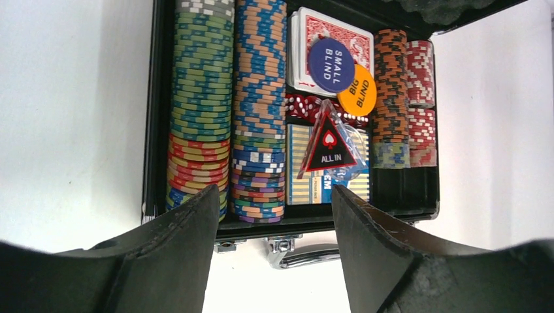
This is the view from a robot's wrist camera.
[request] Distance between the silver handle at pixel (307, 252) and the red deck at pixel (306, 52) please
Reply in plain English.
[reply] It's about 17.8 cm.
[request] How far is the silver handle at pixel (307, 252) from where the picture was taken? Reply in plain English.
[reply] I'd say 25.7 cm.
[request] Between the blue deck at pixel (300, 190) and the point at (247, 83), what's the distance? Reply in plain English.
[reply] Somewhere around 9.3 cm.
